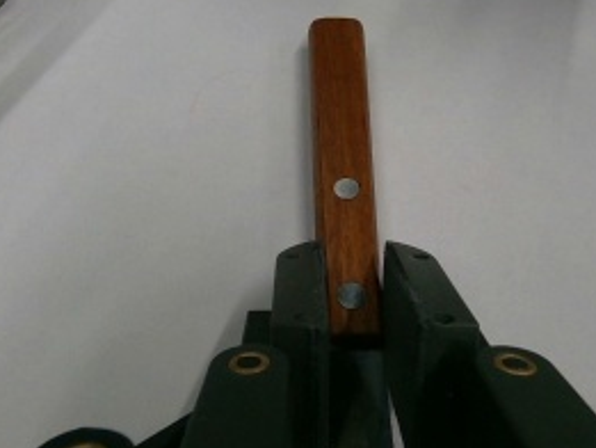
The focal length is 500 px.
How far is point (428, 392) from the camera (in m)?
0.07
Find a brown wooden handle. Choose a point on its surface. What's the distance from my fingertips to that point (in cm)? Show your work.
Where the fingertips would meet: at (353, 282), depth ~ 11.2 cm
Brown wooden handle: at (345, 236), depth ~ 9.5 cm
Ahead = object depth - fingertip depth = 9.5 - 11.2 = -1.7 cm
Right of the fingertips ~ -0.3 cm
Down from the fingertips ~ -1.0 cm
Straight-line distance = sqrt(ahead**2 + right**2 + down**2) = sqrt((-1.7)**2 + (-0.3)**2 + (-1.0)**2) = 2.0 cm
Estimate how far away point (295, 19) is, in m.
0.16
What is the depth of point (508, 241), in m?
0.12
